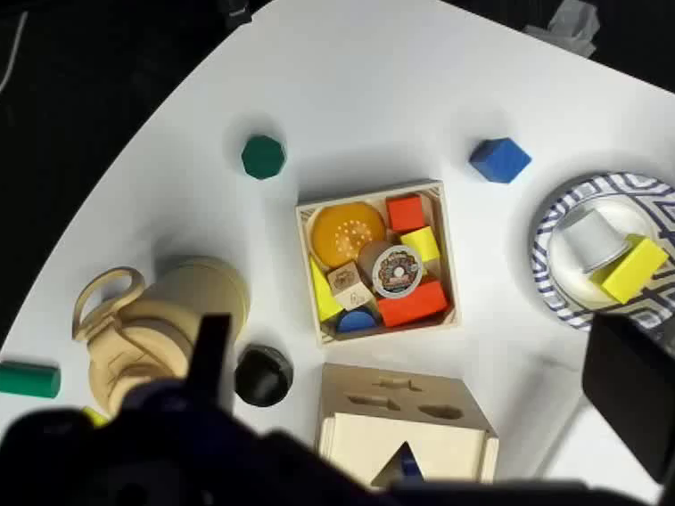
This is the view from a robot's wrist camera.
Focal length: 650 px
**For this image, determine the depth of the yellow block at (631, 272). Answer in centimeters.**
Maybe 60.3 cm.

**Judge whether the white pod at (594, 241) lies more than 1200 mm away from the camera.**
No.

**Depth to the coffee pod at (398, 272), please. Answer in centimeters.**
Maybe 56.8 cm.

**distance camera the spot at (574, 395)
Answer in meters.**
Its depth is about 0.637 m.

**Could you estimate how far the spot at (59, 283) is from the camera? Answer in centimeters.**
I'd estimate 60.7 cm.

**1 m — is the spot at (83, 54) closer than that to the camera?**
No.

